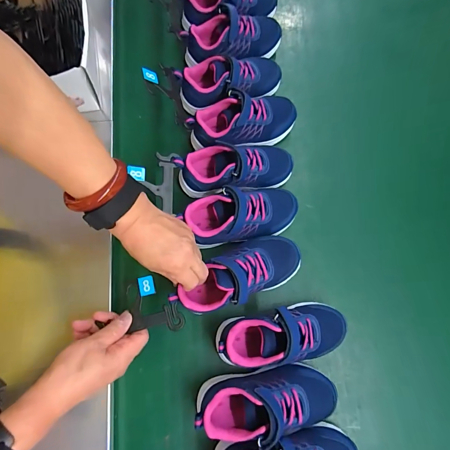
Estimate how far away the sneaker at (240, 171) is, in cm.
44.8
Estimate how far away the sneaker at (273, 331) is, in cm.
38.6
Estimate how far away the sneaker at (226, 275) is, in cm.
39.4
